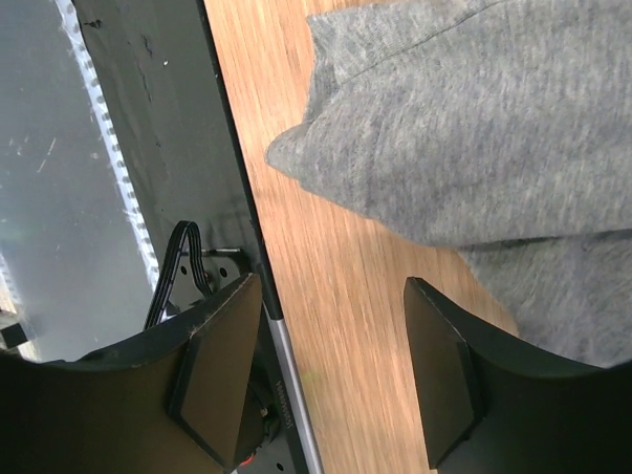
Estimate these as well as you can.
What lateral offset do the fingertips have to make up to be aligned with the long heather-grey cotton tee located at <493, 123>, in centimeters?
4.6 cm to the right
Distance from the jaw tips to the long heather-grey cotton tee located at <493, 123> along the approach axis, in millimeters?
16 mm
